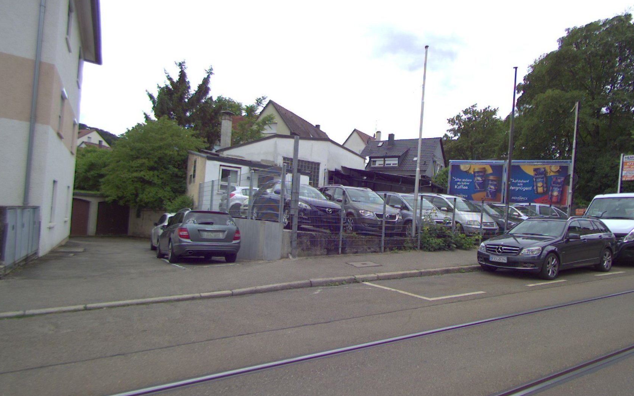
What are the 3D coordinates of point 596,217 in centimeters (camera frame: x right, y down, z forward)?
(899, 61, 1170)

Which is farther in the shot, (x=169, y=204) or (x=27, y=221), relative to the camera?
(x=169, y=204)

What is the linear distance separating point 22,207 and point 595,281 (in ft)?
41.7

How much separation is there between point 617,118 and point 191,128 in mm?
28040

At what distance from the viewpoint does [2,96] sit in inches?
393

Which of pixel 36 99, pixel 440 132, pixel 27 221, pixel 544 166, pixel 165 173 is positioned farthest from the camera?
pixel 440 132

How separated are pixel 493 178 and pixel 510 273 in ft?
63.6

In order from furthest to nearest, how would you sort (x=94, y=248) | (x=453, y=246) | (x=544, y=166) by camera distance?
(x=544, y=166)
(x=94, y=248)
(x=453, y=246)

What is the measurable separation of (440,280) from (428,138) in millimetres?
39613

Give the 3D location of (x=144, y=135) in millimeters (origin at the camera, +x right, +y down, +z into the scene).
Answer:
(-10712, -3724, 23527)

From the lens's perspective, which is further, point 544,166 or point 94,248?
point 544,166

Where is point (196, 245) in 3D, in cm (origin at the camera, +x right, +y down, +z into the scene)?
(-300, 113, 928)

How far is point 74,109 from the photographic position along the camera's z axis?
17.9 m

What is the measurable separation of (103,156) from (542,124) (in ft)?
99.9

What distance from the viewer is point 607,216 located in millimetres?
11525

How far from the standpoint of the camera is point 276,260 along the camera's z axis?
910cm

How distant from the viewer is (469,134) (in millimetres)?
50212

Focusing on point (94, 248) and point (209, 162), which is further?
point (209, 162)

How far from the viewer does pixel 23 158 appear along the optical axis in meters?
10.1

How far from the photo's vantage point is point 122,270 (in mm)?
7851

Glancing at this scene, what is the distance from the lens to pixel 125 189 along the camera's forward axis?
22.1 m

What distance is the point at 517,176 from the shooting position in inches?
1004

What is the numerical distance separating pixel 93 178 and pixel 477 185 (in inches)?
1055
